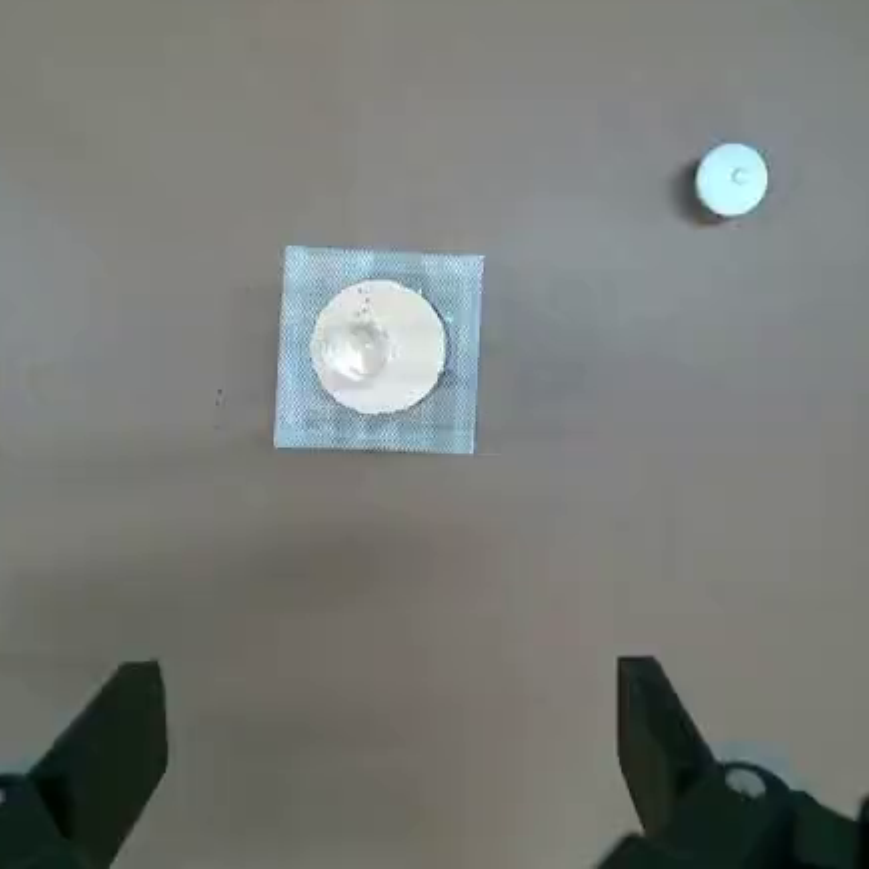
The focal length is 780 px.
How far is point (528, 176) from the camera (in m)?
0.593
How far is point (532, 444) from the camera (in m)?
0.606
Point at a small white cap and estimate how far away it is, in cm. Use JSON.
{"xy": [732, 178], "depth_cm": 56.2}
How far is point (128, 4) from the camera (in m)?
0.595
